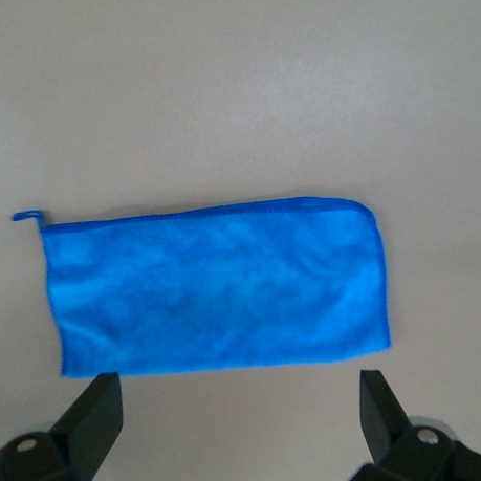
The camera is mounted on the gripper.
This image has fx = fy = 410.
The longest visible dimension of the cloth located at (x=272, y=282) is thirty centimetres.
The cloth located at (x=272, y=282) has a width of fifteen centimetres.
